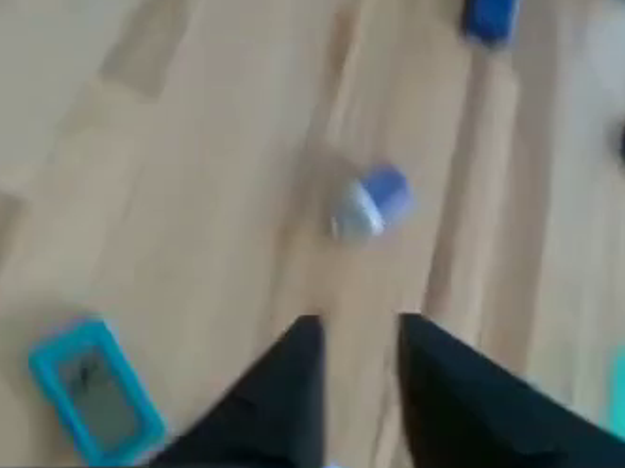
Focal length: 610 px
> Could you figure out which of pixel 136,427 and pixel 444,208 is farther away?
pixel 444,208
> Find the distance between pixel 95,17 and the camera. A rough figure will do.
about 30 centimetres
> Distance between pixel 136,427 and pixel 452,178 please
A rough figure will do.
about 24 centimetres
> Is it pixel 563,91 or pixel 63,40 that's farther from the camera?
pixel 563,91
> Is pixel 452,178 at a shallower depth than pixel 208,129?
no
